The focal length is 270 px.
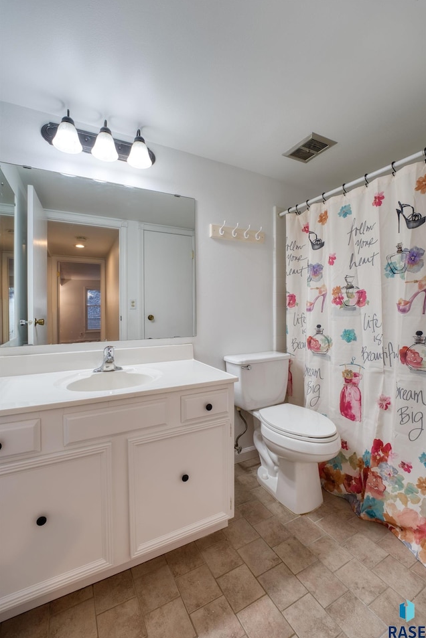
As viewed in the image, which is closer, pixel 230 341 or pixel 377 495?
pixel 377 495

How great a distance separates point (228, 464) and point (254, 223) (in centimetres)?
161

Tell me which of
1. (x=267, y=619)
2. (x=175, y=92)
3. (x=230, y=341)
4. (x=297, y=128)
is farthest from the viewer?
(x=230, y=341)

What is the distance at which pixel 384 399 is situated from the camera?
1.42m

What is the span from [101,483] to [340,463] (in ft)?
4.47

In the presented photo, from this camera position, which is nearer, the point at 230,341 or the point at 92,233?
the point at 92,233

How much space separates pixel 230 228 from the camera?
1895 millimetres

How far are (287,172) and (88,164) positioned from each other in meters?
1.37

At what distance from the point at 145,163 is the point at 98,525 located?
171cm

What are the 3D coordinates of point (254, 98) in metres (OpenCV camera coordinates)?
(0.20, -1.08, 1.33)

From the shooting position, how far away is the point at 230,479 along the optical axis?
1302 millimetres

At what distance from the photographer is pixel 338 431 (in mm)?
1640

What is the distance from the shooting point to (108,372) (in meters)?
1.38

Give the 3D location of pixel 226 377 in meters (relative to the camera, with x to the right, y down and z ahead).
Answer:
(0.06, 0.28, 1.27)

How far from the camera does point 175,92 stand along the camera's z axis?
1276 millimetres

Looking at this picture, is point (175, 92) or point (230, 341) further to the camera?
point (230, 341)

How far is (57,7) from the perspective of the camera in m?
0.93

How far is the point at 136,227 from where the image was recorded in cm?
161

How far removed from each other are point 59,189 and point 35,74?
455 mm

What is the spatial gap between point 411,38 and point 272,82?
1.75ft

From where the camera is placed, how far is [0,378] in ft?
4.11

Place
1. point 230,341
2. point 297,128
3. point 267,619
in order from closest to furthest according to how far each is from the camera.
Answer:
point 267,619 → point 297,128 → point 230,341

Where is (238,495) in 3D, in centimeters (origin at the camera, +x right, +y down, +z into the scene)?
(16, 109, 167)
